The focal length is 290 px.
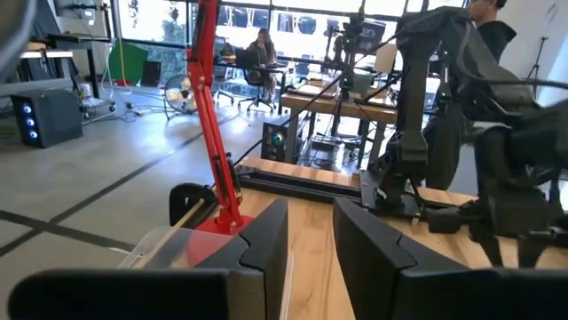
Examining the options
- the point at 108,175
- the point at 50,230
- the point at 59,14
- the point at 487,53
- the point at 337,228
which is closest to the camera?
the point at 337,228

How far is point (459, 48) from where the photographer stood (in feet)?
1.428

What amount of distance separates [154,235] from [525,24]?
458.6 centimetres

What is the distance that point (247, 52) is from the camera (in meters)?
3.607

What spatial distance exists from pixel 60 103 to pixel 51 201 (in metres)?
1.296

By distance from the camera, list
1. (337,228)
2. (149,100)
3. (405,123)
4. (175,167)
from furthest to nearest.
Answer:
1. (149,100)
2. (175,167)
3. (405,123)
4. (337,228)

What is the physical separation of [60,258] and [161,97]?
3395 millimetres

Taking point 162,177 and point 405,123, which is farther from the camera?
point 162,177

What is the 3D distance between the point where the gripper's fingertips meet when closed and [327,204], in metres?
0.562

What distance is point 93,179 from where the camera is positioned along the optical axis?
2.294 m

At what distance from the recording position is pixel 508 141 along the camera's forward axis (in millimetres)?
343

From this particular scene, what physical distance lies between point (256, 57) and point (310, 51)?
30.97 inches

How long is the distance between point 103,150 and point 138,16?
263.7 centimetres

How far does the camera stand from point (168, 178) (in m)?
2.448

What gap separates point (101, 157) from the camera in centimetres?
264.2

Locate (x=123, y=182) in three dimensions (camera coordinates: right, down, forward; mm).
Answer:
(-1297, 159, 2287)

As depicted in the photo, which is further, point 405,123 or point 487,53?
point 405,123

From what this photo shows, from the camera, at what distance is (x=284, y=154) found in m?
2.328

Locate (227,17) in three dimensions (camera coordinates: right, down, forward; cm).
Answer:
(-83.7, -208.7, 411.1)

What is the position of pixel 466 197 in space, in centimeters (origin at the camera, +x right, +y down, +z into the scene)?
(45.2, 8.8, 71.4)

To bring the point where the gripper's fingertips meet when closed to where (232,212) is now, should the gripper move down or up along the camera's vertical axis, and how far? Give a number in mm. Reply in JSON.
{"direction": "down", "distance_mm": 58}

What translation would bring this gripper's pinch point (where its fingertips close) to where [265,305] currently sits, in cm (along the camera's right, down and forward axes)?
(-1.4, 1.1, -4.9)

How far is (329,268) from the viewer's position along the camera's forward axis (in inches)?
18.54

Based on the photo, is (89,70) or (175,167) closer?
(175,167)

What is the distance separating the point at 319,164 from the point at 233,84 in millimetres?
2326

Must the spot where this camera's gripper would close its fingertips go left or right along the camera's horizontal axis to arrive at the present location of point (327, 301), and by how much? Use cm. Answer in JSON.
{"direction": "right", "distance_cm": 5.0}

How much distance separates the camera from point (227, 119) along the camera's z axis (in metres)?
3.991
